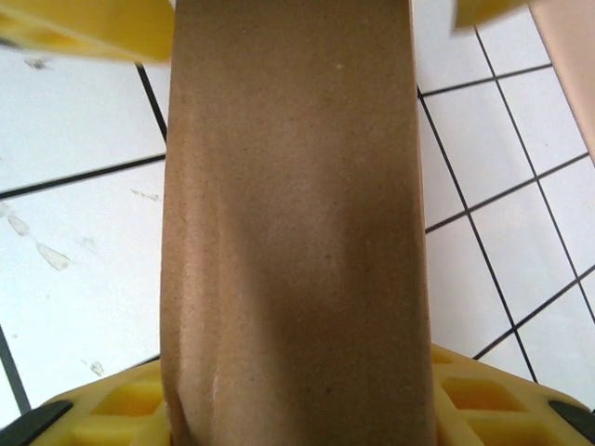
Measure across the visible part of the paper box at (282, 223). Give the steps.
Real span: about 4.3 cm
Opposite edges: (164, 223), (422, 223)
Span in the image = 422 - 164 = 258 px
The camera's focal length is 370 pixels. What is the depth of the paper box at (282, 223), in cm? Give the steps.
Distance from the camera = focal length * real span / span in the image = 370 * 4.3 / 258 = 6.2 cm
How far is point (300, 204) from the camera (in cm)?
6.2
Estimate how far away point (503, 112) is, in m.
0.331
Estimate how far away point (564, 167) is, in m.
0.354
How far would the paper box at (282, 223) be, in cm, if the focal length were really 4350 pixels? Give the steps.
Distance from the camera = focal length * real span / span in the image = 4350 * 4.3 / 258 = 72.5 cm
